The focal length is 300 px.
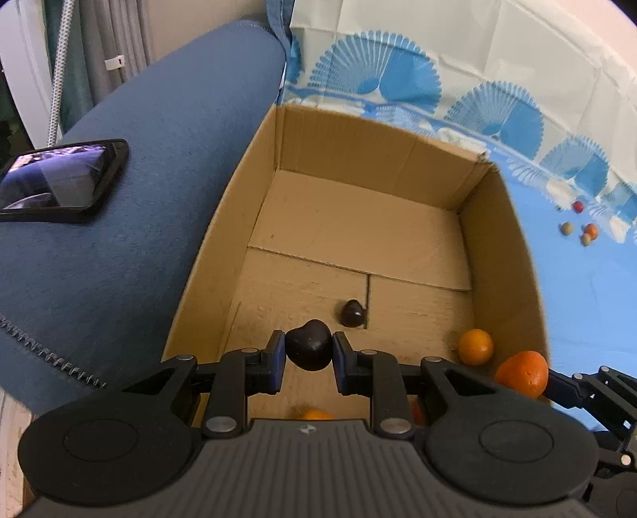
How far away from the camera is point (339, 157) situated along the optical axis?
349mm

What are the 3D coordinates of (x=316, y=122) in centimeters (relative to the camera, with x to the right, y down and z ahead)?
(0.7, -16.7, 31.2)

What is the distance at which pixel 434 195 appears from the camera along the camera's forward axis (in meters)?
0.366

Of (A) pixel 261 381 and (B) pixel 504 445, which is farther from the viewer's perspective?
(A) pixel 261 381

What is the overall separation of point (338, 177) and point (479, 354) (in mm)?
273

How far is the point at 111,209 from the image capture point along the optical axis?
0.175 meters

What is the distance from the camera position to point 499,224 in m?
0.285

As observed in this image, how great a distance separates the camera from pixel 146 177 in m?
0.202

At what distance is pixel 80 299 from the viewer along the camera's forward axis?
5.76 inches

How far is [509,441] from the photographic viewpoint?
1.80 inches

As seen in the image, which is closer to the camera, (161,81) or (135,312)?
(135,312)

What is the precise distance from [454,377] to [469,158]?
31.5 cm

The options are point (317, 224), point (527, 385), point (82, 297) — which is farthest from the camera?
point (317, 224)

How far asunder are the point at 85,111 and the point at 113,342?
684mm

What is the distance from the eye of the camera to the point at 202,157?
0.844 feet

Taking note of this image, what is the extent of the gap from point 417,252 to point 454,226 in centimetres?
8.3

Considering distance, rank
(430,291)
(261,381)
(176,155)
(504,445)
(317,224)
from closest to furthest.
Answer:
(504,445) < (261,381) < (176,155) < (430,291) < (317,224)

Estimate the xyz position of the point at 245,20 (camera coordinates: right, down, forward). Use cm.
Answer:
(-14.4, -54.2, 47.0)

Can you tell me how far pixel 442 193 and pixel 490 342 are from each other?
0.207 m

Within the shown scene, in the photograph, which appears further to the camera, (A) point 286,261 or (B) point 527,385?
(A) point 286,261

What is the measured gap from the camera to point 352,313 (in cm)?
27.4

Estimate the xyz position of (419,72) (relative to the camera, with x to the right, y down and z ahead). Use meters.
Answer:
(0.219, -0.390, 0.471)

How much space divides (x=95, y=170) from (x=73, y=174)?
0.021 meters
